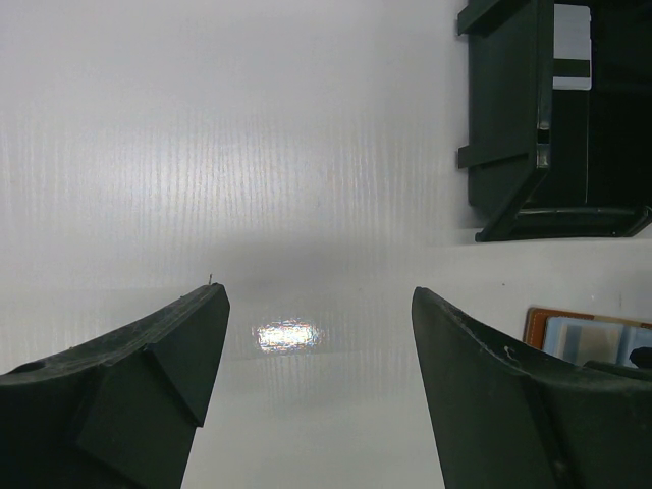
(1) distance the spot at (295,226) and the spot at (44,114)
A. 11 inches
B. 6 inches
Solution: B
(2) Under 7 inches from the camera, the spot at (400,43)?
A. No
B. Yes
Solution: A
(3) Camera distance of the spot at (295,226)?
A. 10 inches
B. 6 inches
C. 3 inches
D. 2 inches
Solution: A
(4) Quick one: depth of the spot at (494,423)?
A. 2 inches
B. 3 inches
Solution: B
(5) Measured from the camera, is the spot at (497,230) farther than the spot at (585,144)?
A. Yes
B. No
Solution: B
